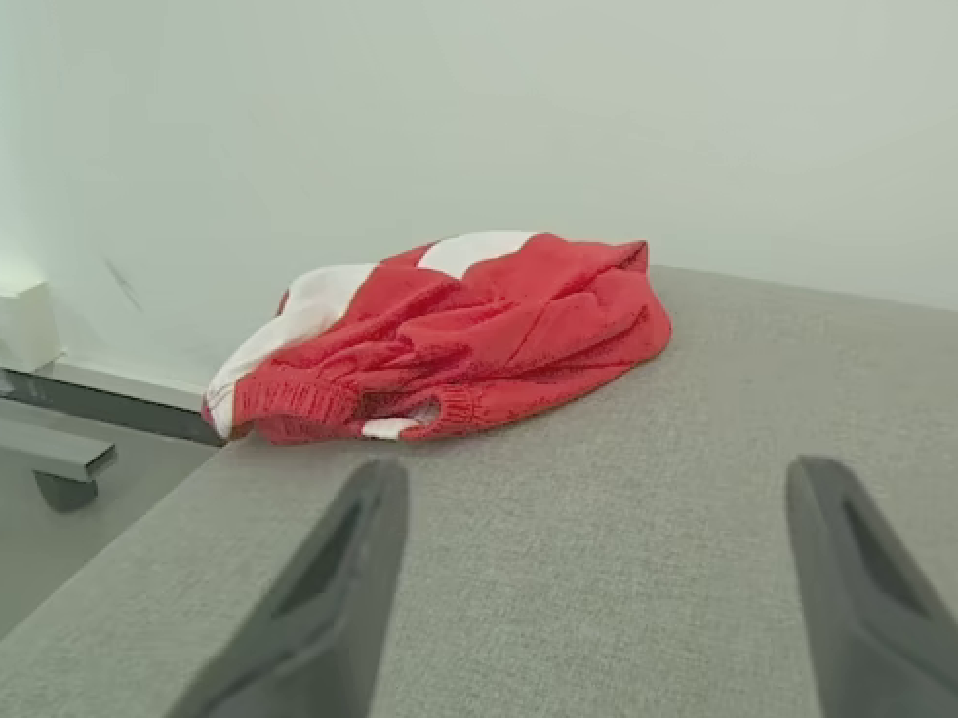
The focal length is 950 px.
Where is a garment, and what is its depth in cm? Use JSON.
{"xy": [422, 346], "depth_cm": 39.2}
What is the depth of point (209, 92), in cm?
80.7
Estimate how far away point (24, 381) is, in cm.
101.4
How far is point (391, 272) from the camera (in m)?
0.456
